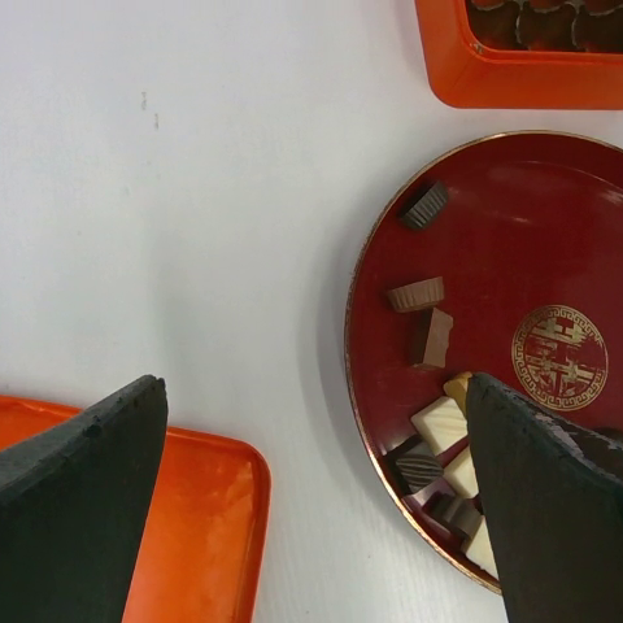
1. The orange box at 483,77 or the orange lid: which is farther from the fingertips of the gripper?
The orange box
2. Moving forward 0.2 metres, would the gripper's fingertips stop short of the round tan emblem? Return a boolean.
False
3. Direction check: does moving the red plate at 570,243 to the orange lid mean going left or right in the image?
Left
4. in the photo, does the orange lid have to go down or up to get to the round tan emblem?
Up
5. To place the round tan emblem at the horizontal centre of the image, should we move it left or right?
Left
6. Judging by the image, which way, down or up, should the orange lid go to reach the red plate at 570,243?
Up
